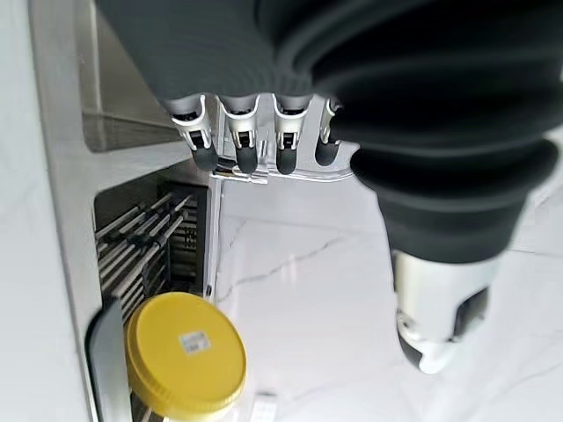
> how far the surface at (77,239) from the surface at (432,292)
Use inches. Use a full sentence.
A string stretched from the surface at (77,239) to the surface at (432,292) would measure 6.3 inches.
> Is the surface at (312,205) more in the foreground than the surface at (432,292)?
No
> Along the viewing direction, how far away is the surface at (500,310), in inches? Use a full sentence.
The picture puts the surface at (500,310) at a depth of 29.1 inches.
